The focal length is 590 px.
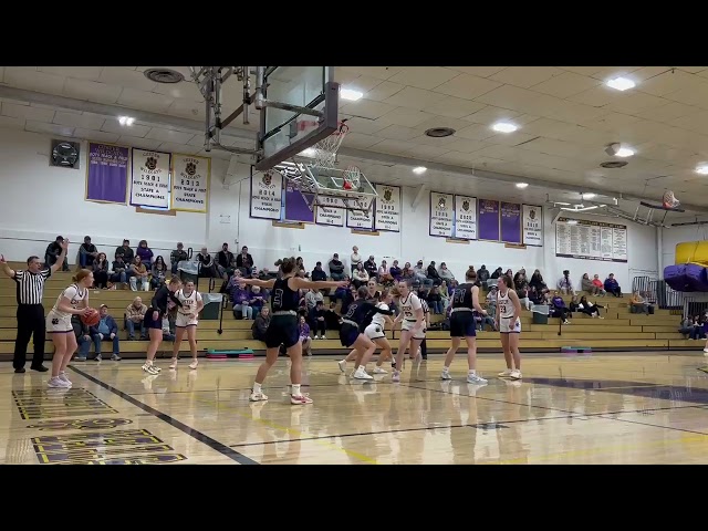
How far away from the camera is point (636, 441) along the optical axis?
15.8ft

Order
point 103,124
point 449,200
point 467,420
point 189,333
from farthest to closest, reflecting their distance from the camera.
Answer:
1. point 449,200
2. point 103,124
3. point 189,333
4. point 467,420

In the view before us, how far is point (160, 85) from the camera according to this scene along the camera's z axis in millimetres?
13773

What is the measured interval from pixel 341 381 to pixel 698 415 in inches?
206

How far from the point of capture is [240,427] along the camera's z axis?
5359 mm

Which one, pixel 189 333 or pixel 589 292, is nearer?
pixel 189 333

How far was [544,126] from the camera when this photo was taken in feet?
55.0

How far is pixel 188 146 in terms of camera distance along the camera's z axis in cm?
1894

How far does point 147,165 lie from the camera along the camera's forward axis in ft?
63.5

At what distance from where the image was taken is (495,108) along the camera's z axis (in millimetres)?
15312

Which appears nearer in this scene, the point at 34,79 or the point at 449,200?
the point at 34,79

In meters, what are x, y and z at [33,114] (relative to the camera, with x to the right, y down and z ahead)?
(-8.75, -4.12, 16.14)

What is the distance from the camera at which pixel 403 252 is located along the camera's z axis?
79.0 feet

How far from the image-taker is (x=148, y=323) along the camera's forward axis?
437 inches

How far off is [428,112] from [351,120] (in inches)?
84.9

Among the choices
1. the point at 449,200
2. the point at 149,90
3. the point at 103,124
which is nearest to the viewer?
the point at 149,90

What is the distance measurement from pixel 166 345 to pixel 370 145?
884cm

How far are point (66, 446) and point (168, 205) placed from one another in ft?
53.1

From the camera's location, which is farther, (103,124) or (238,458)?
(103,124)

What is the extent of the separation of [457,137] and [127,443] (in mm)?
15176

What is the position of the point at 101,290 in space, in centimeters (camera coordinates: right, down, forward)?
(-702, 69, 1641)

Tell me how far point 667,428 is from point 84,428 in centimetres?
528

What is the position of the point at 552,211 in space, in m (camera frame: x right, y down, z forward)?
(9.39, -2.54, 27.94)
